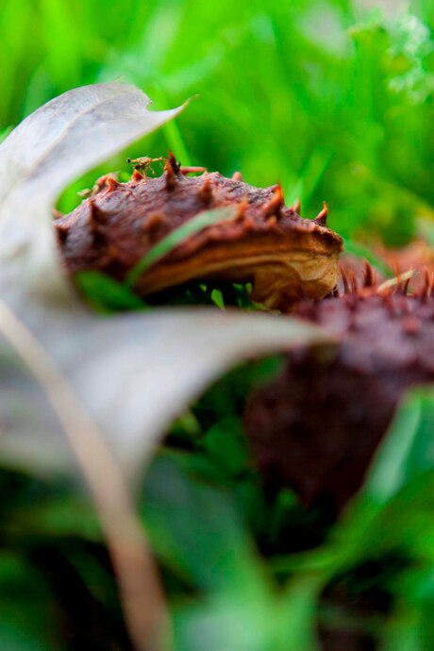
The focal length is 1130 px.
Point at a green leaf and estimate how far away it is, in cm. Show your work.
Location: (179, 239)
Edge pixels: (125, 280), (237, 206)
Apparent span = sqrt((237 - 125)^2 + (280 - 206)^2) = 134 px
Actual span ≈ 2.0 cm
Depth = focal length * actual span / apparent span = 1130 * 2.0 / 134 = 16.9 cm
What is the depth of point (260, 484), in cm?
16.4
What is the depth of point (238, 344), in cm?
13.6
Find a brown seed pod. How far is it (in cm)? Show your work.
Location: (212, 248)
Edge pixels: (59, 217), (337, 254)
Apparent span = sqrt((337 - 59)^2 + (254 - 217)^2) = 280 px
Actual span ≈ 4.6 cm
Depth = focal length * actual span / apparent span = 1130 * 4.6 / 280 = 18.6 cm
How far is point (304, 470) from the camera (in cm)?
16.1
